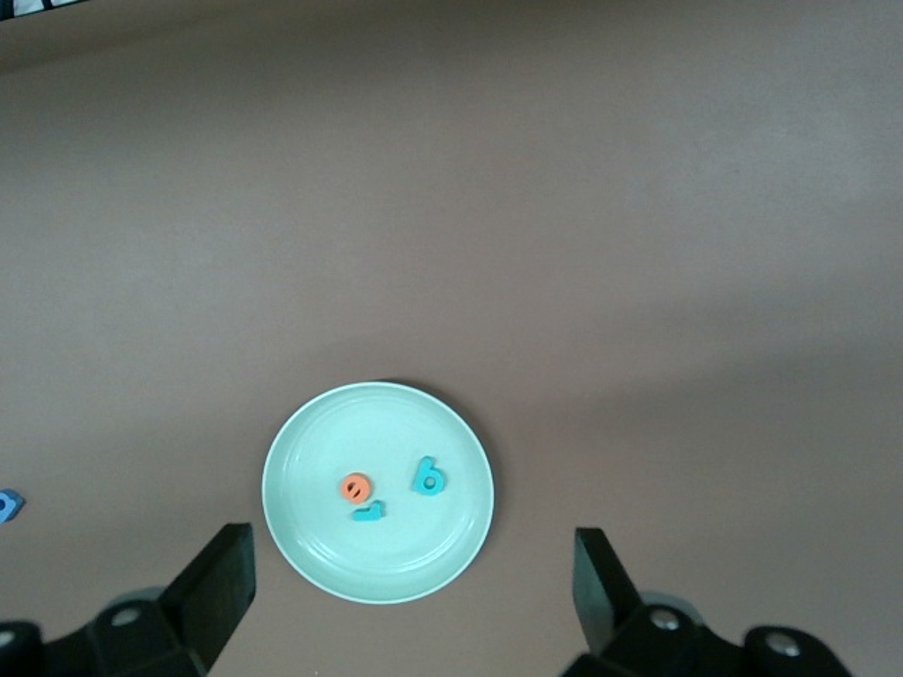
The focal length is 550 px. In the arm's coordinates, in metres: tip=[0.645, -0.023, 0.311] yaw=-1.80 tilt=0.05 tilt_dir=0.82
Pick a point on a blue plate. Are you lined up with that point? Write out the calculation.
Blue plate: at (390, 433)
Where the gripper would land: (454, 376)
Error right in the image ≈ -0.057 m
Error up in the image ≈ -0.050 m
Image right, in the arm's axes = (cos(yaw), sin(yaw)) = (cos(-1.80), sin(-1.80)) = (-0.227, -0.974)
Image up, in the arm's axes = (-sin(yaw), cos(yaw)) = (0.974, -0.227)
Move = error right · image right + error up · image up = -0.057 · (-0.227, -0.974) + (-0.050) · (0.974, -0.227) = (-0.036, 0.067) m
New position = tip + move = (0.645, -0.023) + (-0.036, 0.067) = (0.609, 0.044) m
Length of the move = √((-0.036)² + 0.067²) = 0.076 m
Lined up (within 0.02 m)? 0.076 ≥ 0.02, so no
